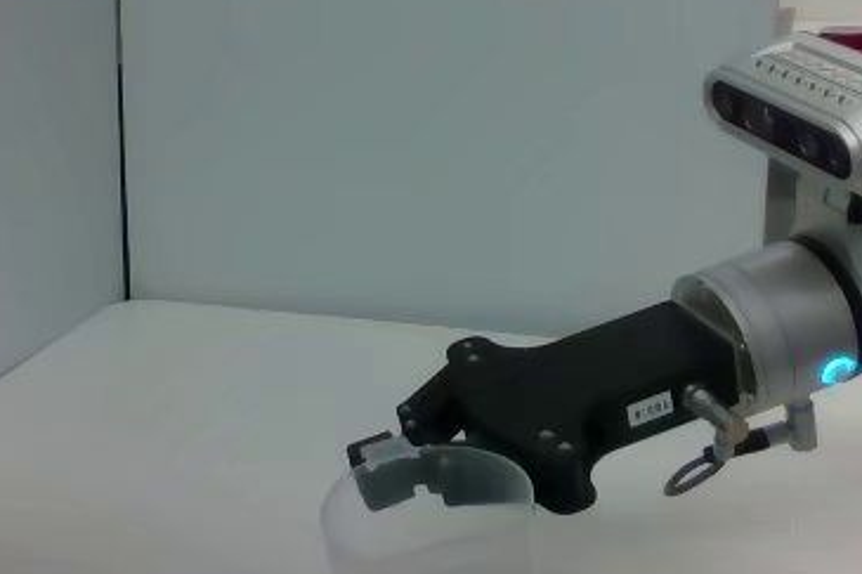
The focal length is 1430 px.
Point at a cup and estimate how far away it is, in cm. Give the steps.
Position in the image: (431, 539)
Endpoints: (326, 499), (529, 544)
Apparent size = sqrt((529 - 326)^2 + (544 - 499)^2) = 208 px
Physical size ≈ 7.2 cm
Distance = focal length * physical size / apparent size = 1430 * 7.2 / 208 = 49.5 cm
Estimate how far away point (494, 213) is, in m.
0.887
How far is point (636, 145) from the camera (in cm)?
84.9
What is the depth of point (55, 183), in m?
0.879
